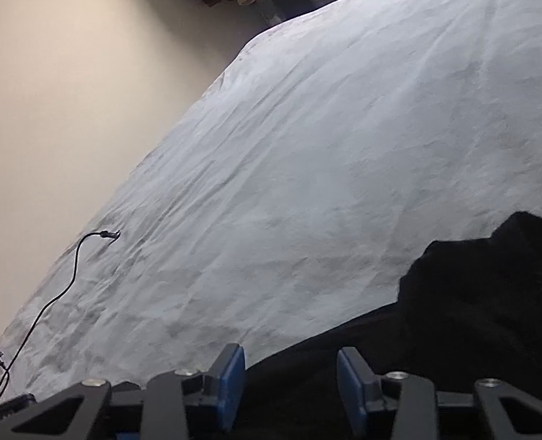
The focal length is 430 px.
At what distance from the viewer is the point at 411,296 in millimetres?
198

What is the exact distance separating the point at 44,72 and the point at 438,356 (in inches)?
72.17

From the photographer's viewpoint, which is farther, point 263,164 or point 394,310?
point 263,164

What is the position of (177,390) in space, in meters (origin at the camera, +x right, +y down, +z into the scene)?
(-0.020, 0.036, 0.084)

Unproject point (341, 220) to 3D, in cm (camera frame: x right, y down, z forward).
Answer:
(5.1, 0.0, 30.9)

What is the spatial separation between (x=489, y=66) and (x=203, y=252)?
330 millimetres

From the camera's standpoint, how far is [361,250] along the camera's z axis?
0.27 m

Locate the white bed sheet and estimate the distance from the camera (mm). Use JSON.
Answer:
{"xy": [399, 131], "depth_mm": 352}

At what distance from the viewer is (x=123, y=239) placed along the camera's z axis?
2.274 feet

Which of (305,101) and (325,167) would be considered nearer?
(325,167)

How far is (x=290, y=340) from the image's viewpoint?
249 mm

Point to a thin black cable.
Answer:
[35,324]

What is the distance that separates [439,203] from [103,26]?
1931 millimetres

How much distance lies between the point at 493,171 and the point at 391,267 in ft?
0.29

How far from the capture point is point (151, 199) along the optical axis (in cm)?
76.1

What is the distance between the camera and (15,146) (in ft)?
4.67

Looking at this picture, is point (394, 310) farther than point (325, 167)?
No

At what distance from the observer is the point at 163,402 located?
0.257 ft

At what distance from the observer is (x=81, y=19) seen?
1.65 meters
